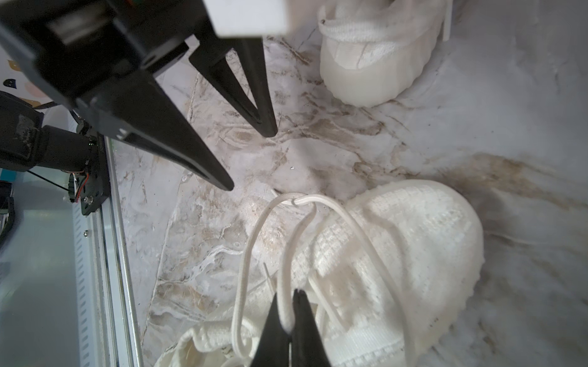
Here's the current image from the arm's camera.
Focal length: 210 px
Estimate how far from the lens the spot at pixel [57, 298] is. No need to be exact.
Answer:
Roughly 35 cm
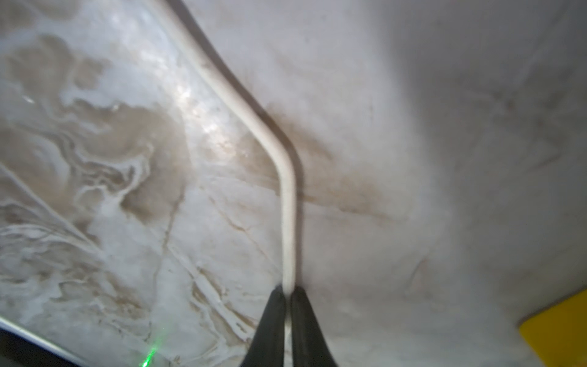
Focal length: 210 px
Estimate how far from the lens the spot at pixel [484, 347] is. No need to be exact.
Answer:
Roughly 10 cm
